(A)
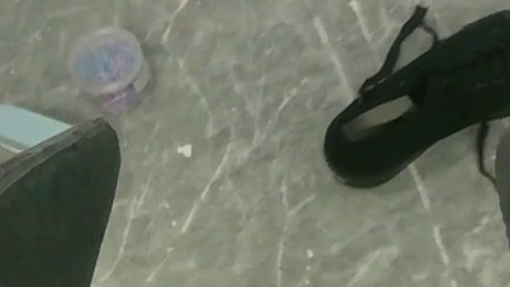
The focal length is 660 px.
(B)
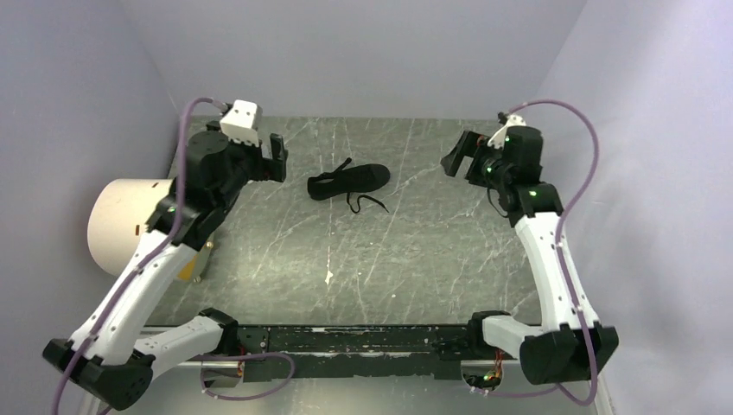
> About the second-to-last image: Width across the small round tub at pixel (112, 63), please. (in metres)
0.068 m
